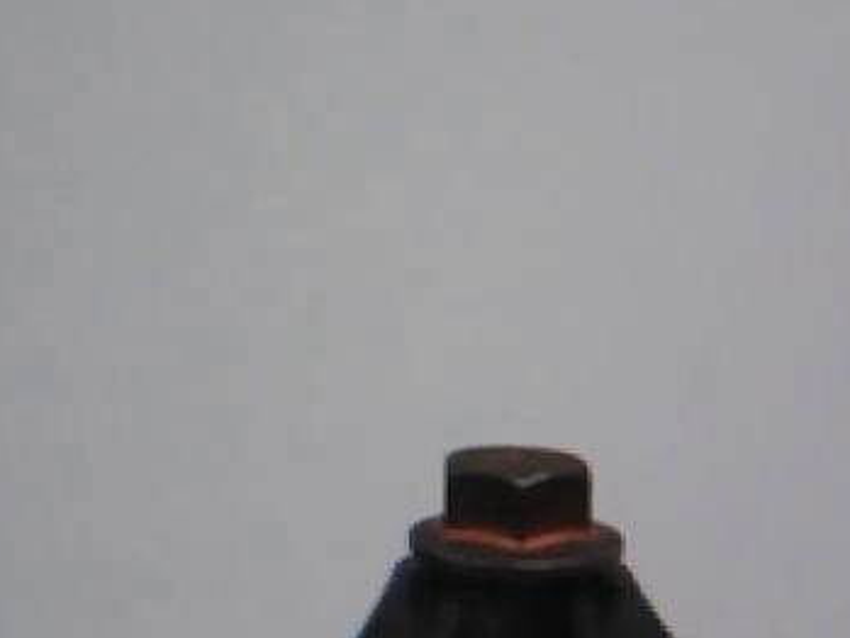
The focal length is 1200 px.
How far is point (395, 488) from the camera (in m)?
0.672
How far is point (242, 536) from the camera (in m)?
0.699
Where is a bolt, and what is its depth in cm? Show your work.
Pixel: (512, 497)
Edge pixels: (446, 496), (590, 496)
Size in pixels = 590 - 446 = 144 px
Real size ≈ 1.4 cm
Depth = focal length · real size / size in pixels = 1200 · 1.4 / 144 = 11.7 cm
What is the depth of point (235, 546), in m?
0.701
